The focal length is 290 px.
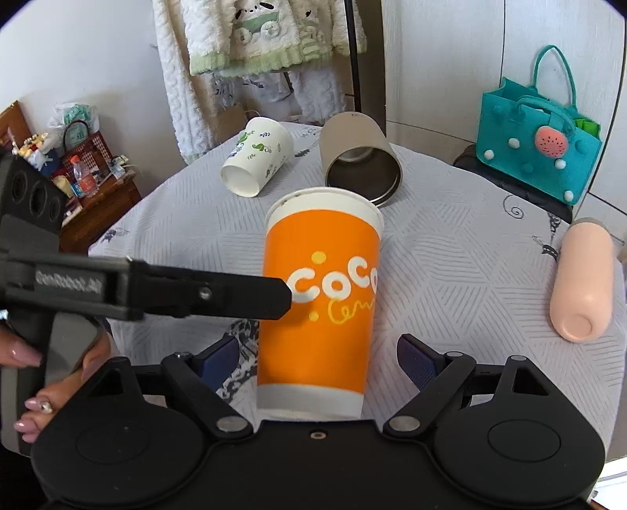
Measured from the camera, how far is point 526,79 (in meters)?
0.477

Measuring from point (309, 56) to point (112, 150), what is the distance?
3.380ft

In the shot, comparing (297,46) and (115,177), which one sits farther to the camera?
(115,177)

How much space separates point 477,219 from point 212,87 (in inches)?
35.91

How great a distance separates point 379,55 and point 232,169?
915mm

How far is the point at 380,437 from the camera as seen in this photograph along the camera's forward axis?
0.053 m

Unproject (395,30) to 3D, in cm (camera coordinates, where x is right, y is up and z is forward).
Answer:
(22.3, 69.0, 59.1)

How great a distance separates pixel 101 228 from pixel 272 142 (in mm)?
946

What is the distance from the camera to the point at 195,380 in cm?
7.4

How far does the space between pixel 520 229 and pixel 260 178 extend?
0.287m

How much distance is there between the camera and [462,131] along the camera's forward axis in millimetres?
713

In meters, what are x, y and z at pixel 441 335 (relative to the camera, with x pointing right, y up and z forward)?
(0.091, -0.045, 0.197)

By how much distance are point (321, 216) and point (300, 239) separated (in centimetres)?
1.8

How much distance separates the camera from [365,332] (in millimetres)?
157

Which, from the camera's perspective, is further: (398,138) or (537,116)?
(398,138)

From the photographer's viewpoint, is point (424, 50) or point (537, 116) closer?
point (537, 116)

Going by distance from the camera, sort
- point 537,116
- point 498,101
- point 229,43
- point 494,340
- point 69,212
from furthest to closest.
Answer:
point 69,212, point 229,43, point 498,101, point 537,116, point 494,340

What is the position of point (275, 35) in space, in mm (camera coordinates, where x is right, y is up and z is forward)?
(-96, 559, 511)

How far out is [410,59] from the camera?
2.100ft

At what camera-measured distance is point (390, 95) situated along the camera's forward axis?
0.767 m

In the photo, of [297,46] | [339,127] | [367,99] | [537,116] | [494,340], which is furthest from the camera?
[367,99]

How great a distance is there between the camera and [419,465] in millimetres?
44

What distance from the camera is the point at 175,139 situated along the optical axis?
4.133 feet
